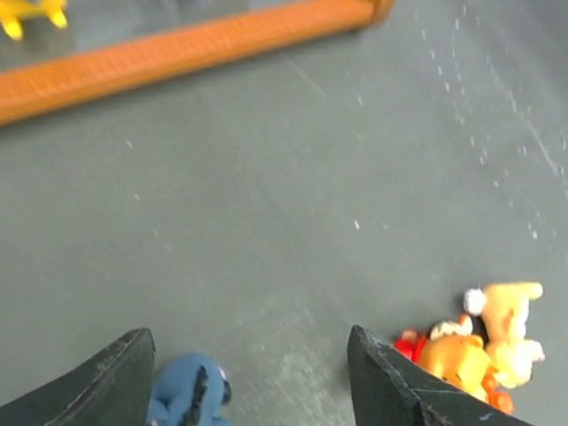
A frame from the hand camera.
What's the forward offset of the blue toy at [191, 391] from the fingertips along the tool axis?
5 mm forward.
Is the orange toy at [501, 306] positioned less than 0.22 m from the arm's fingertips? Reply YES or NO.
YES
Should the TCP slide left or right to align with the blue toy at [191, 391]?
Left, no doubt.
